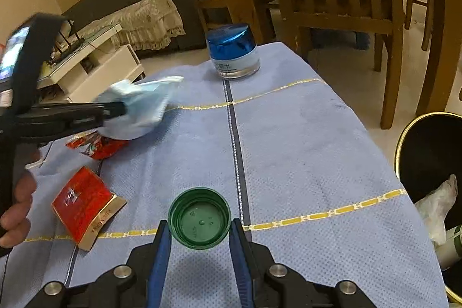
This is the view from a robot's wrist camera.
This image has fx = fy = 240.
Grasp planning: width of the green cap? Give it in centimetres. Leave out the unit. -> 3.2
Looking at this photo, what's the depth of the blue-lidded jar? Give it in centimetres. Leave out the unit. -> 26.2
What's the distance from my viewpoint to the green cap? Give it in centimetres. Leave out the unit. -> 12.3
